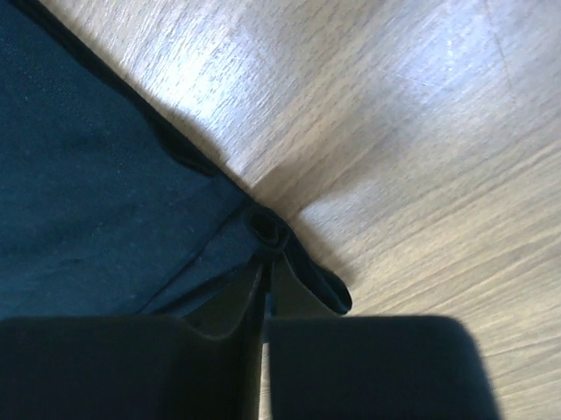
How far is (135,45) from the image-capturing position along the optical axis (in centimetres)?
12.1

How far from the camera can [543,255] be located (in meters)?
0.156

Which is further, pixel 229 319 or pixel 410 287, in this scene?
pixel 410 287

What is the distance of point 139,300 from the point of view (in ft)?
0.659

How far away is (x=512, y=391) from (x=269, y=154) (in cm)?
22.8

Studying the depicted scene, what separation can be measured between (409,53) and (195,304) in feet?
0.528

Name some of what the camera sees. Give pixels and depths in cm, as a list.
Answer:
- shirt (106,175): 14.7 cm

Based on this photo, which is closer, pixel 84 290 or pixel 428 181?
pixel 428 181

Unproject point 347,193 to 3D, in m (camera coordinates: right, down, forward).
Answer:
(0.028, -0.008, 0.148)

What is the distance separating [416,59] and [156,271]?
155mm

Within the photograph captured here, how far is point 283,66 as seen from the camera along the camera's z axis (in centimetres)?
11.9

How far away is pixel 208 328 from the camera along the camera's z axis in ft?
0.237

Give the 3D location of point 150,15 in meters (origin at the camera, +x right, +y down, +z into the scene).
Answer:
(-0.044, -0.066, 0.114)

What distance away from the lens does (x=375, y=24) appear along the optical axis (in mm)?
108

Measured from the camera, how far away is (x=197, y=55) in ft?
0.394

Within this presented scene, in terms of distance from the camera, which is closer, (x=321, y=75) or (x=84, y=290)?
(x=321, y=75)

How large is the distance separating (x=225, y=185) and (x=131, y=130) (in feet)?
0.143

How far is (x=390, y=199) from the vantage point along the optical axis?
14.7 cm
